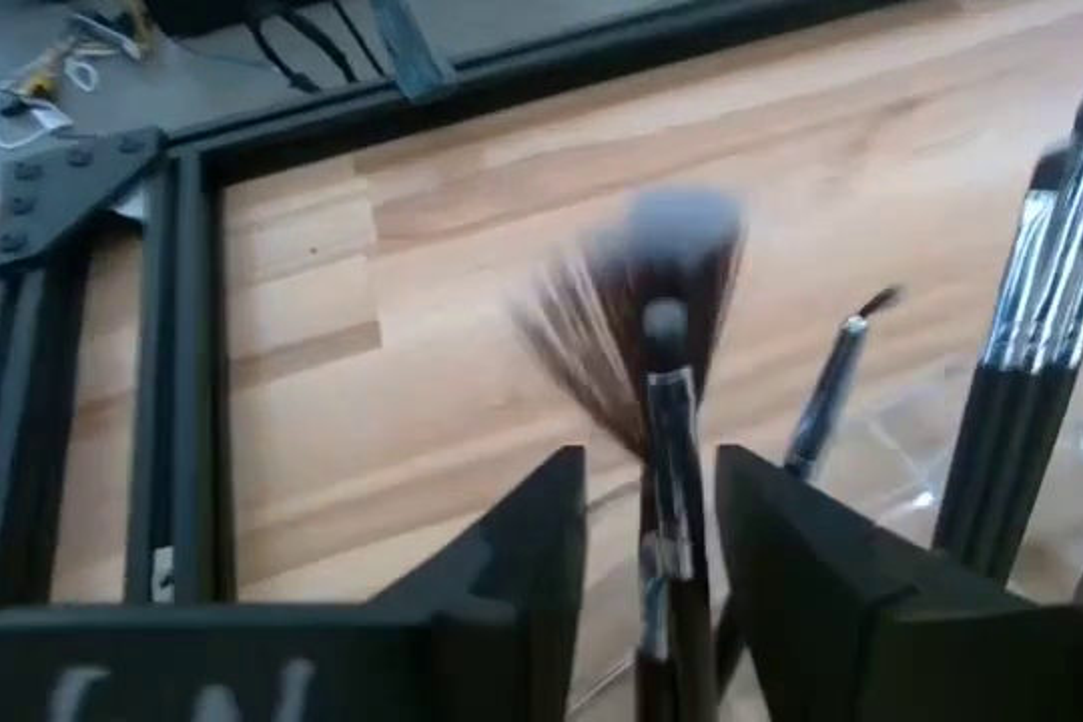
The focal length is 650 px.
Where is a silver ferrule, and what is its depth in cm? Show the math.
Location: (668, 388)
Opposite edges: (668, 371), (682, 579)
Size in the image = √((682 - 668)² + (579 - 371)²) = 208 px
True size ≈ 3.2 cm
Depth = focal length · true size / size in the image = 650 · 3.2 / 208 = 10.0 cm
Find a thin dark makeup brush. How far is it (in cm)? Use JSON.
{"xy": [981, 428], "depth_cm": 11.0}
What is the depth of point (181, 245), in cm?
23.9
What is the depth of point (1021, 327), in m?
0.10
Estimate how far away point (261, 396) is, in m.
0.22
